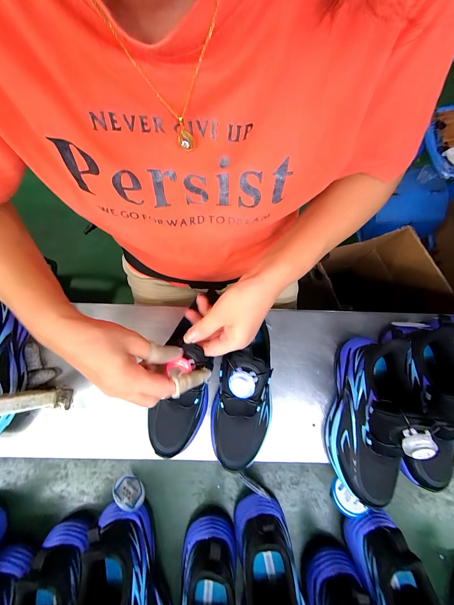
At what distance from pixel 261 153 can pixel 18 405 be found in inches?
15.72

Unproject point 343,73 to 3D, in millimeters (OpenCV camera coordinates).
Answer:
(72, -141, 144)

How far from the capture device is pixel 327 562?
313 mm

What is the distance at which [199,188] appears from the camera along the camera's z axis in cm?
20.0

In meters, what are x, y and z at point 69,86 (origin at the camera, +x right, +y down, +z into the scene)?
(-0.096, -0.133, 0.143)

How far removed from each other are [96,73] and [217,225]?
0.440 feet

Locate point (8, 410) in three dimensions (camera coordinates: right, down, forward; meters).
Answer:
(-0.266, 0.131, 0.285)

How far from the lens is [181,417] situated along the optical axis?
0.32 meters

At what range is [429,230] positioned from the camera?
3.795 feet

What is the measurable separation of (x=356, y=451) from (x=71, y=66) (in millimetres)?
469

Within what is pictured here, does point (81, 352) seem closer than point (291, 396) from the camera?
Yes

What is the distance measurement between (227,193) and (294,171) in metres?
0.06

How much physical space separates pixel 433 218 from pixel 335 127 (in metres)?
1.36

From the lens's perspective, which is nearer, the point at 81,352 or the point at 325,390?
the point at 81,352

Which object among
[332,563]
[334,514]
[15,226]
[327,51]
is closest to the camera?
[327,51]

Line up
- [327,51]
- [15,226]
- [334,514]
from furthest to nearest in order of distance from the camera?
[334,514] > [15,226] > [327,51]

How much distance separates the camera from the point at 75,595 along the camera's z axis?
0.28 meters

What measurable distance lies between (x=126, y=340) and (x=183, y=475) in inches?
10.43

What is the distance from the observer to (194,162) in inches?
7.23

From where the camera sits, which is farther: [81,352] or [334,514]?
[334,514]

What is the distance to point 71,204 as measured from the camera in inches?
9.63

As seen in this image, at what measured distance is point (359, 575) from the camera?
30.9 cm

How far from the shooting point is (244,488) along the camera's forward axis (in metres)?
0.36
